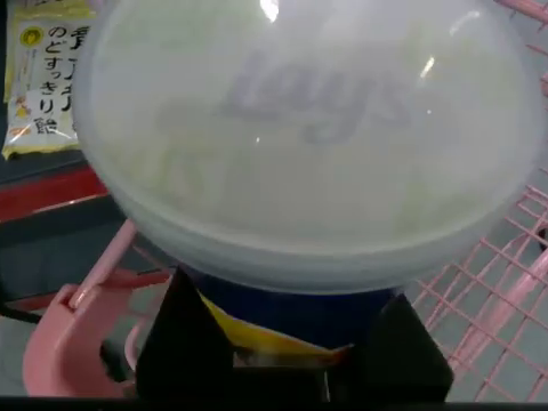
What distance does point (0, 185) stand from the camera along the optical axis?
15.25 inches

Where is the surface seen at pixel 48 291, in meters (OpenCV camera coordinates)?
(-0.492, 0.189, 0.774)

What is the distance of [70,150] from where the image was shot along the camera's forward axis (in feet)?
1.28

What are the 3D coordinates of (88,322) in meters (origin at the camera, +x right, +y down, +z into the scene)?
(-0.064, 0.040, 0.123)

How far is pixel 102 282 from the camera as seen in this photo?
12.7 cm

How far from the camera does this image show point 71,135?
0.38 m

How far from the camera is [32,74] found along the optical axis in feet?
1.27

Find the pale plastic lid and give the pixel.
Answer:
(312, 126)

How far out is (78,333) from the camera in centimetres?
12.0

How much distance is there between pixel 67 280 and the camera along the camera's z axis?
0.78 metres

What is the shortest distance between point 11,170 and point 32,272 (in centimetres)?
49.6

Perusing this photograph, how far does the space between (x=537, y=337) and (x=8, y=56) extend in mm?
1145

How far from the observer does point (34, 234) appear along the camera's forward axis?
0.79 metres
